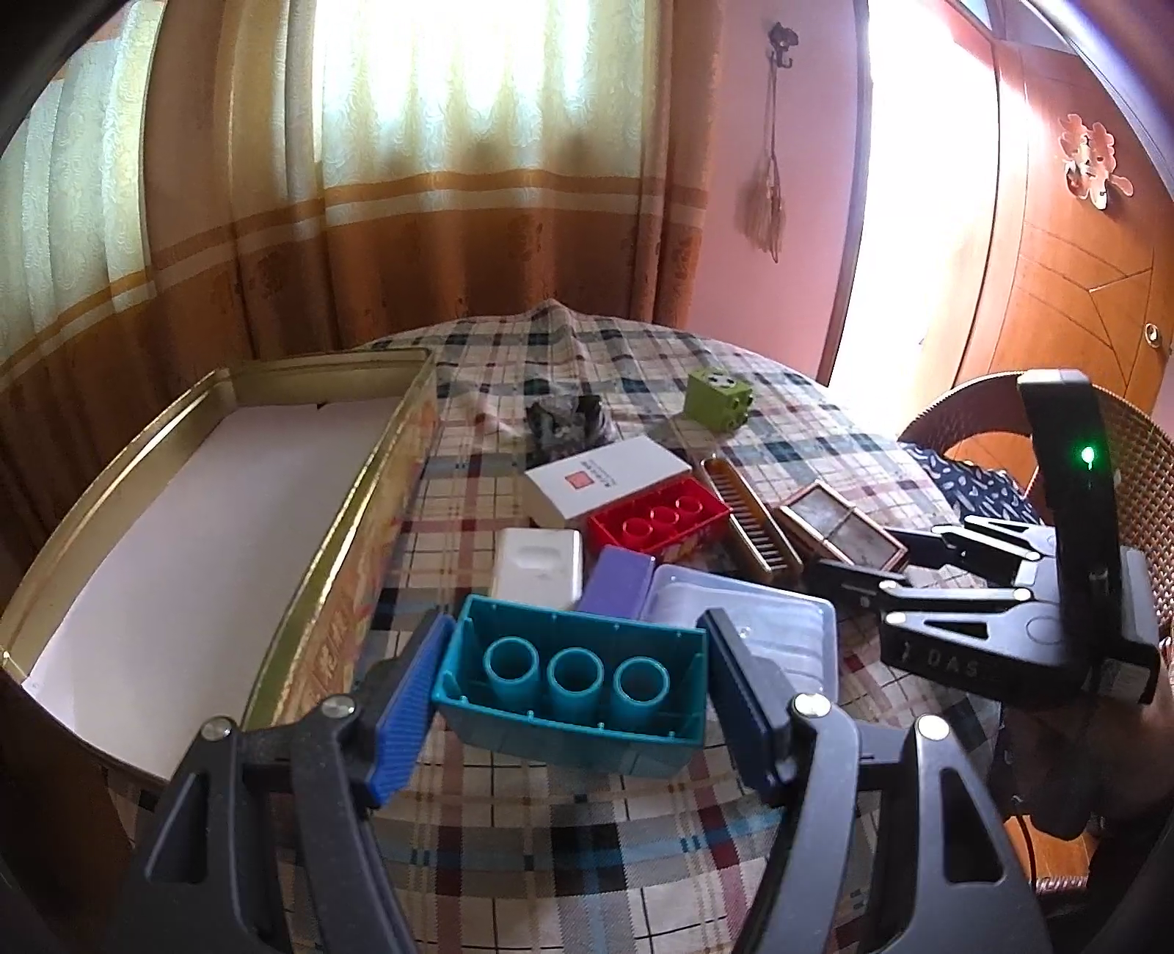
(1) After mirroring the image top-to-bottom, which would appear higher, the purple block at <621, 577> or the green cube at <719, 402>?
Solution: the purple block
(2) If only the right half of the picture were blacked out, would the gold tin at <315, 643> be mostly blacked out too?
Solution: no
(3) In a list sorted by decreasing x-coordinate, would an object exactly at the image centre come after or before the gold tin at <315, 643>?
Solution: before
(4) A scanner reads this picture one horizontal line at a time, beginning with the top line. Which of the green cube at <719, 402> or the purple block at <621, 577> does it reach first?
Solution: the green cube
